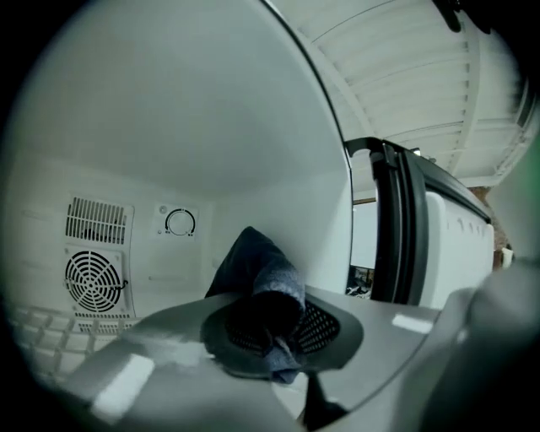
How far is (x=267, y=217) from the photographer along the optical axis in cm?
13.4

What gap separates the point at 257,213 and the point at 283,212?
3.5 cm

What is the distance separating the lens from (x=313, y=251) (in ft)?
0.329

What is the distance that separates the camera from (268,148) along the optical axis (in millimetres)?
76

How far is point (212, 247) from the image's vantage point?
0.191 metres

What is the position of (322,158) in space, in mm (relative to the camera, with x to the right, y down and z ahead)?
(32, -42, 80)

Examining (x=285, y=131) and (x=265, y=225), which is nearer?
(x=285, y=131)

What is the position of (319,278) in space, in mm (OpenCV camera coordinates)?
(35, 48, 94)

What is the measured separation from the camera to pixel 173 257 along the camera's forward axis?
155 mm

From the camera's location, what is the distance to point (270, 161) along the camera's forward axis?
3.57 inches

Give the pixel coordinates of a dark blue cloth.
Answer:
[256, 261]

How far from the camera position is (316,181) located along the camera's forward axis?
0.104 m

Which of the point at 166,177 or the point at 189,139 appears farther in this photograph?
the point at 166,177

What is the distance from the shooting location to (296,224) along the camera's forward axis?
112mm

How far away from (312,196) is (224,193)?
0.120 m

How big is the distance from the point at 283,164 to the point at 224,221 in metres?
0.127

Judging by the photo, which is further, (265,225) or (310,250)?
(265,225)

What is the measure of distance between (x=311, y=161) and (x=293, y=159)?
0.013 m
